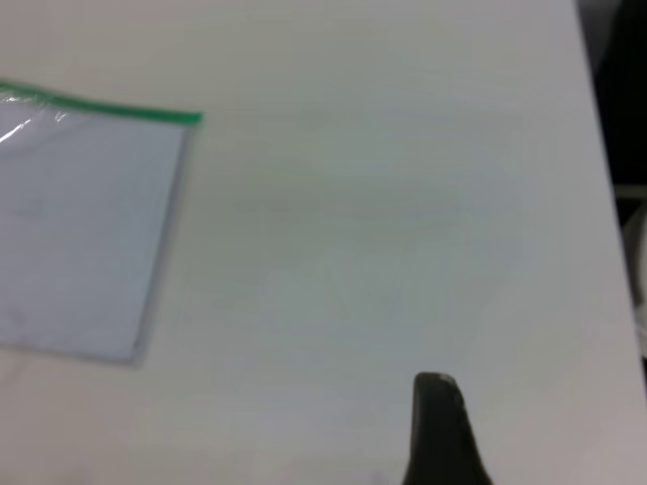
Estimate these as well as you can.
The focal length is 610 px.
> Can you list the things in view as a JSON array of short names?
["clear pouch with green edge", "white table", "black gripper finger"]
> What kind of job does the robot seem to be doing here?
Possibly handling a plastic pouch
> In the actual world, the spot at pixel (252,32) is how far from the bag located at (81,223), in cm?
24.7 centimetres
> The spot at pixel (386,336) vs the spot at pixel (252,32): is the first one farther from the camera?
No
> How far is the spot at pixel (455,458) located from the spot at pixel (236,251), in cm?
43.0 centimetres
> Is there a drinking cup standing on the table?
No, there is no cup on the table.
